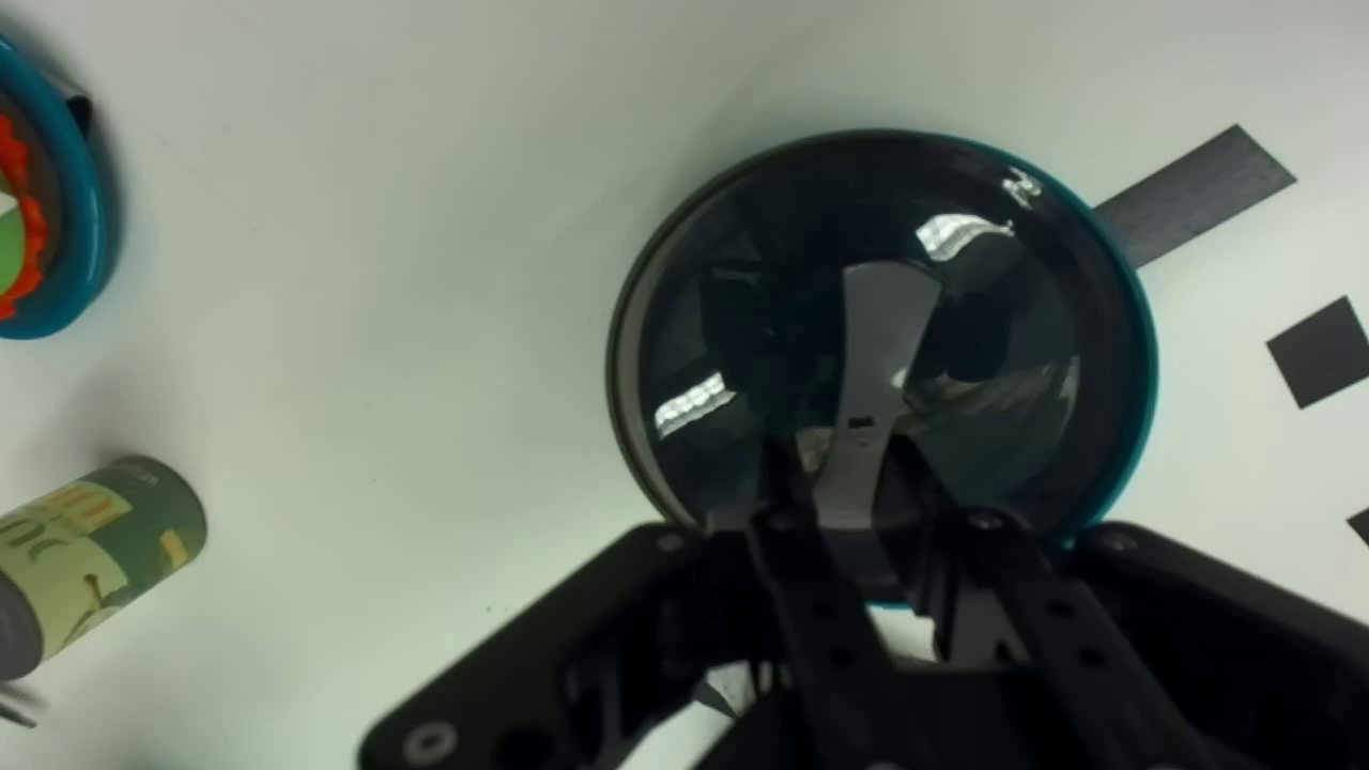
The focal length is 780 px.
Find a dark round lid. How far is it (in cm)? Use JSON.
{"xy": [996, 351], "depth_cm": 17.6}
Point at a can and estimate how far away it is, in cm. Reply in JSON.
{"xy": [97, 541], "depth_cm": 23.5}
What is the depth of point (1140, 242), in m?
0.18
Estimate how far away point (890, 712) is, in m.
0.08
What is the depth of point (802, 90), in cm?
18.5
